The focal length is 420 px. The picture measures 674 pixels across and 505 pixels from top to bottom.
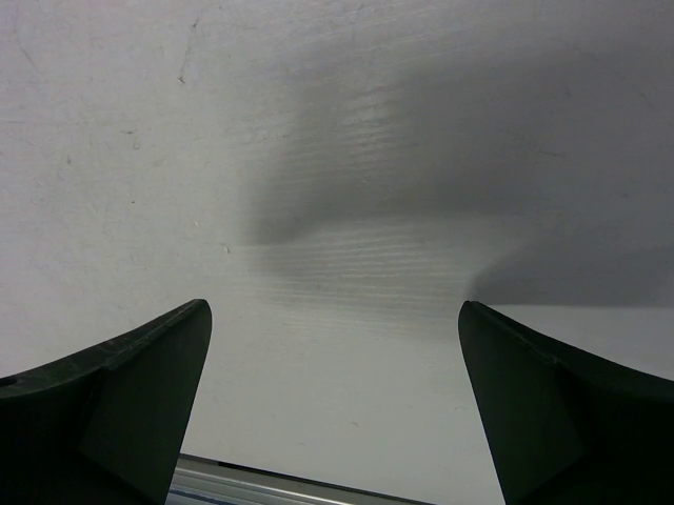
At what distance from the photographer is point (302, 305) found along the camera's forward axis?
0.181m

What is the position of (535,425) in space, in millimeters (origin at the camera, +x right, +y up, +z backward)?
(44, -38, -90)

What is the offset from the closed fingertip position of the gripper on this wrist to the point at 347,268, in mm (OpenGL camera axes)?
(8, 12, -10)

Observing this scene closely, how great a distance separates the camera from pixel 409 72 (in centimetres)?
10.7

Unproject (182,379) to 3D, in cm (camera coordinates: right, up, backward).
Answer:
(-4.6, -3.9, -12.4)

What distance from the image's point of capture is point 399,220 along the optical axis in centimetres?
13.8

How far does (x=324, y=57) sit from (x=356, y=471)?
10.32 inches

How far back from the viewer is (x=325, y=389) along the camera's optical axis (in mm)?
220

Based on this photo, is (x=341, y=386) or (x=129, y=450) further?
(x=341, y=386)

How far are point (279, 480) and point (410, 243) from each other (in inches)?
11.61

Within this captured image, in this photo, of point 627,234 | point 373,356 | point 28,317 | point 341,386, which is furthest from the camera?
point 28,317

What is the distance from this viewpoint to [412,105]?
113 millimetres

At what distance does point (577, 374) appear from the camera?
78mm

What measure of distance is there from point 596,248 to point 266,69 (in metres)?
0.111

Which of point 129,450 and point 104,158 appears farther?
point 104,158

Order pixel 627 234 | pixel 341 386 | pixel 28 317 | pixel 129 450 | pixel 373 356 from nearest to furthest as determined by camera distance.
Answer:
pixel 129 450 < pixel 627 234 < pixel 373 356 < pixel 341 386 < pixel 28 317

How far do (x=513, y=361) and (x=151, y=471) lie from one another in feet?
0.311

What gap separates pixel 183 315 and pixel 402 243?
7.5 cm

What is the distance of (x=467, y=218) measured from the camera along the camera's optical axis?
0.130m

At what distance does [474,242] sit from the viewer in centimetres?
13.5

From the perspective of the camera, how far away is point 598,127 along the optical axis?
103 millimetres

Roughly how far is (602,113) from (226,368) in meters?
0.212

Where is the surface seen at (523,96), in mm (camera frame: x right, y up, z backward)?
(47, 39, -103)

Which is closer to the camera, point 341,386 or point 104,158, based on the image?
point 104,158

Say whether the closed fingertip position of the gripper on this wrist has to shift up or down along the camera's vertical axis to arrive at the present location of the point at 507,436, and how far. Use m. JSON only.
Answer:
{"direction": "down", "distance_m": 0.029}

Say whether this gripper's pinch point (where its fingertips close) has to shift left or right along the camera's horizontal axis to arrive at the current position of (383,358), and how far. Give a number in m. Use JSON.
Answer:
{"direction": "right", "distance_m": 0.025}

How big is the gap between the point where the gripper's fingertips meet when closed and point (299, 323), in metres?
0.045
